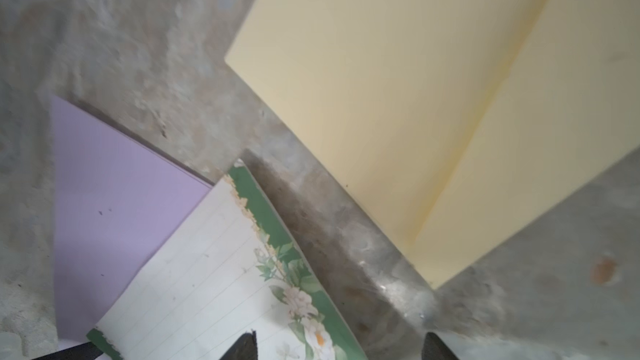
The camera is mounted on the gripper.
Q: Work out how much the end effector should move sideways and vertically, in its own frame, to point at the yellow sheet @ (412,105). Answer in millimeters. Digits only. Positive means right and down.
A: [27, -80]
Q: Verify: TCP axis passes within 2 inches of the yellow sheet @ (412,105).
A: no
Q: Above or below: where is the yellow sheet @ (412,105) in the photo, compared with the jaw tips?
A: above
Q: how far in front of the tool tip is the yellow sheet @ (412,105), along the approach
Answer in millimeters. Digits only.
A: 23
